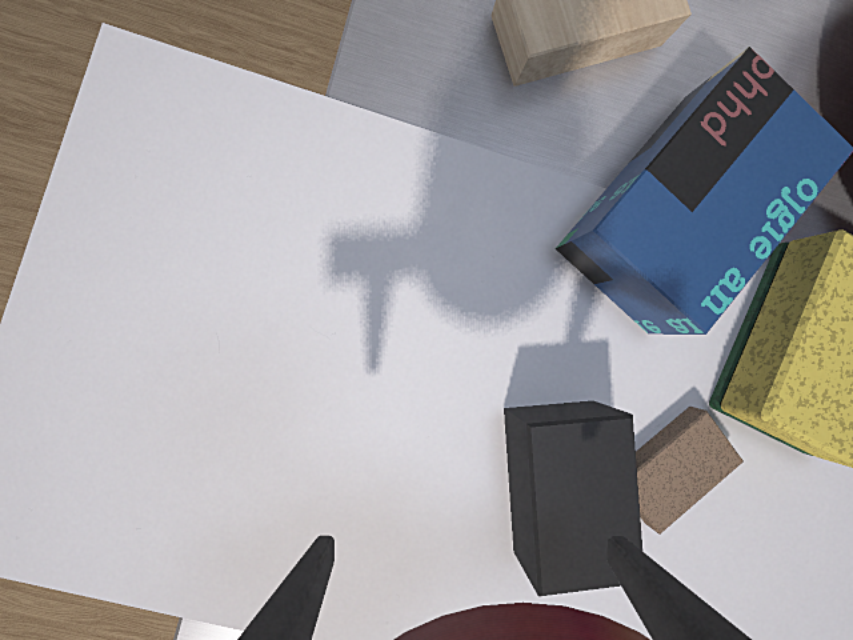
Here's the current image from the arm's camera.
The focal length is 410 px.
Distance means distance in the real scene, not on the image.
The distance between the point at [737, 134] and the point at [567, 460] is 14.1 cm.
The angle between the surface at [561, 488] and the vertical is 90 degrees.
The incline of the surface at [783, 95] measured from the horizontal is 0 degrees.
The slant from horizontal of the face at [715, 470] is 0 degrees.
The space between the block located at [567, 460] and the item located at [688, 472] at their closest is 0.5 cm.
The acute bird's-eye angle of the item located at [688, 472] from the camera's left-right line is 37 degrees.
